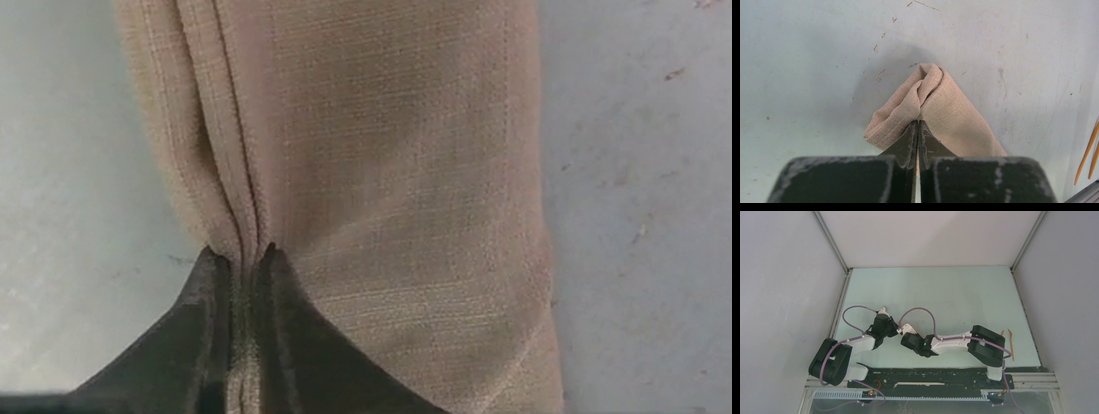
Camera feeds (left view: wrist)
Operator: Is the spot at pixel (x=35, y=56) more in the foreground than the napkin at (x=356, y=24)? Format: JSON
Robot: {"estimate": true}
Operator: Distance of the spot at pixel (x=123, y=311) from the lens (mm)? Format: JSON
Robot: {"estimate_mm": 146}
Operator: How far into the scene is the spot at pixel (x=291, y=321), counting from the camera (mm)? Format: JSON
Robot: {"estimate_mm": 104}
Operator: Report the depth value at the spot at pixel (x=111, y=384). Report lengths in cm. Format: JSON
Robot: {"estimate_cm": 7.7}
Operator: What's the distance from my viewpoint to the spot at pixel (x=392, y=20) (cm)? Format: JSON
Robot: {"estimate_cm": 15.2}
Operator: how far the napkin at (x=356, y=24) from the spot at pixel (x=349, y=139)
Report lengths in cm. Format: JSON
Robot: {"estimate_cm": 2.5}
